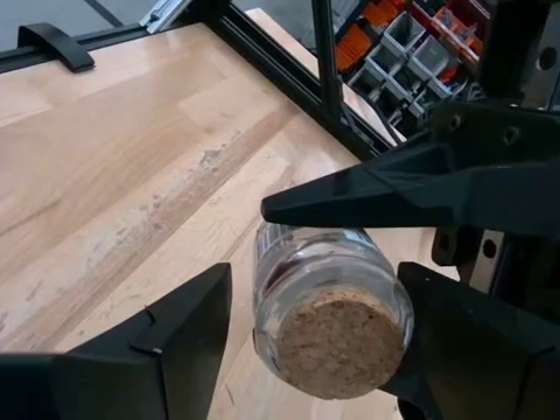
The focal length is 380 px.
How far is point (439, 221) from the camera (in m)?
0.101
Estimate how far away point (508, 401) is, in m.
0.062
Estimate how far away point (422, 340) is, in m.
0.090
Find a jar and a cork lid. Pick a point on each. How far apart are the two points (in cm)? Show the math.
Jar: at (334, 308), depth ≈ 8.0 cm
Cork lid: at (338, 342), depth ≈ 8.3 cm
Difference across the image ≈ 0.8 cm
Depth difference = 8.3 − 8.0 = 0.3 cm
Straight-line distance = √(difference across the image² + depth difference²) = √(0.8² + 0.3²) = 0.9 cm
